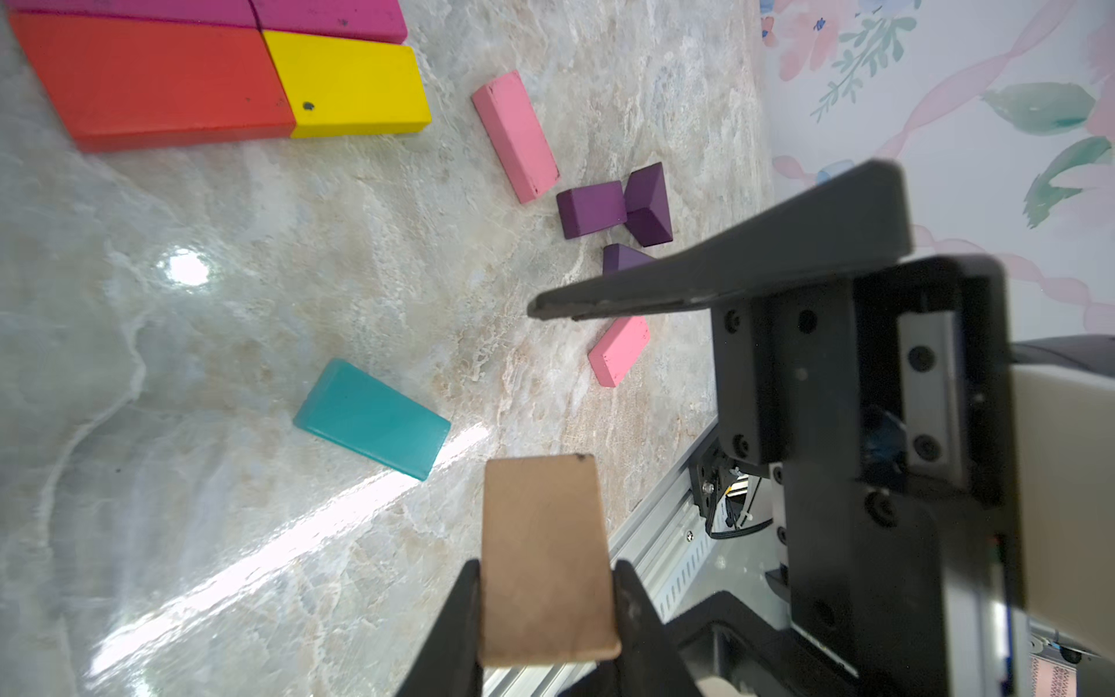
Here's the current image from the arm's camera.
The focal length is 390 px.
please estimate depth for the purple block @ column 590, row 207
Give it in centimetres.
26.6 cm
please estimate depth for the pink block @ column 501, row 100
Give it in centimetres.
21.2 cm
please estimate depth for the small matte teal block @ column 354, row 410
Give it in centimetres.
16.3 cm
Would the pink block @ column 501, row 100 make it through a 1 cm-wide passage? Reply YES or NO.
NO
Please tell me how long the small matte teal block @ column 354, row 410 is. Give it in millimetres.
61 mm
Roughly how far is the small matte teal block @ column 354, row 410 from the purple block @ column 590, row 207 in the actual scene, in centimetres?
19.0 cm
